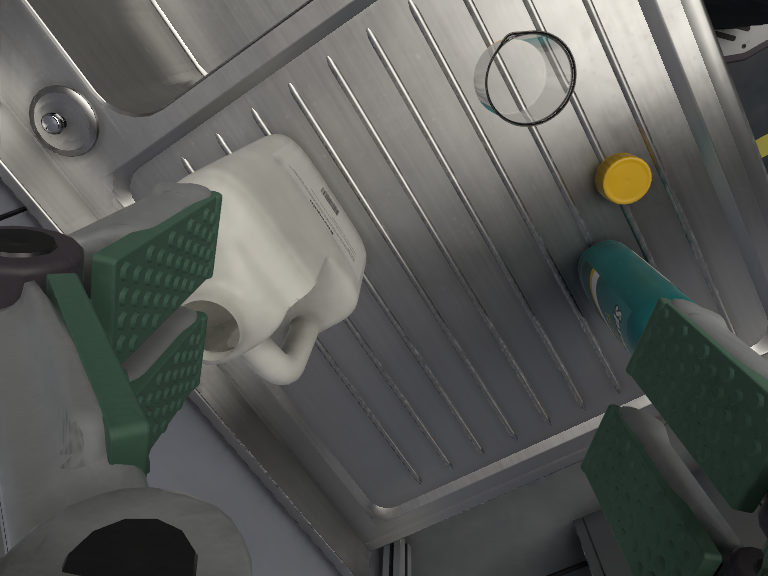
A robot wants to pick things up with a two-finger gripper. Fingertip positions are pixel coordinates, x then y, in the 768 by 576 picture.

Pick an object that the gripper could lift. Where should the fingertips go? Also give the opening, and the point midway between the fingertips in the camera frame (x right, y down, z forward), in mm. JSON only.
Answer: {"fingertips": [[599, 207], [639, 145]], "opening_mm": 68, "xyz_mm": [233, -110, 544]}

